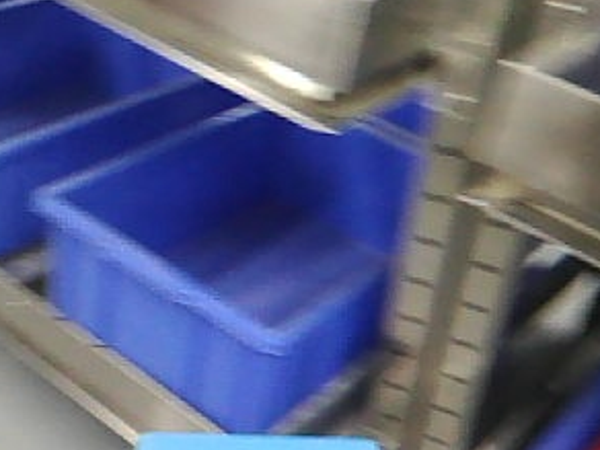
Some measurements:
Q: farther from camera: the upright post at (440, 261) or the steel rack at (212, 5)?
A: The upright post, it's more distant.
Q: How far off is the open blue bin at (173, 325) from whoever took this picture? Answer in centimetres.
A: The open blue bin at (173, 325) sits about 104.7 cm away.
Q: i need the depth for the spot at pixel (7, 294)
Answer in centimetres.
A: 121.9 cm, roughly.
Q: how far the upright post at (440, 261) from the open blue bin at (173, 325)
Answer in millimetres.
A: That's roughly 293 mm.
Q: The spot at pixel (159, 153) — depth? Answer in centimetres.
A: About 123.3 cm.
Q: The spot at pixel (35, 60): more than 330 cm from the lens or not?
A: No
